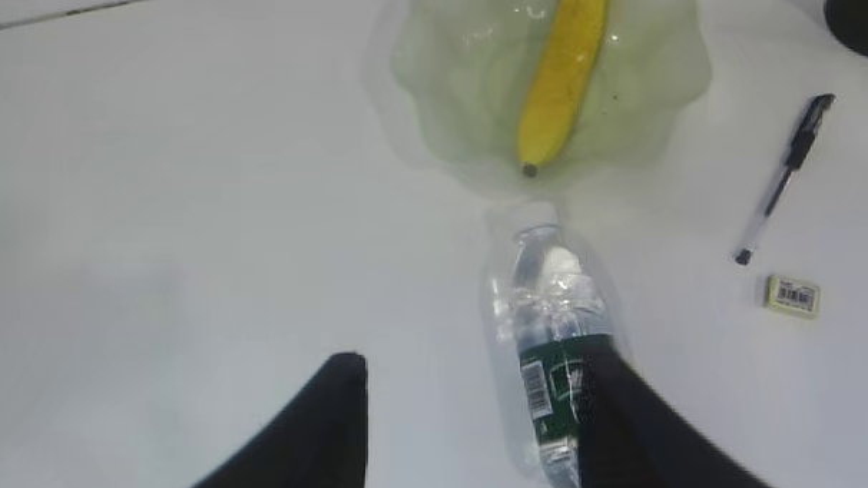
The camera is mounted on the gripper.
> Which of right or left would make the claim 'the banana isn't on the gripper's ___' a lie, judging by the camera view?
1) left
2) right
2)
> If the gripper moved sideways into the banana, which side of the gripper, left or right, would trail behind the contact, as the camera sees it?
1) right
2) left
2)
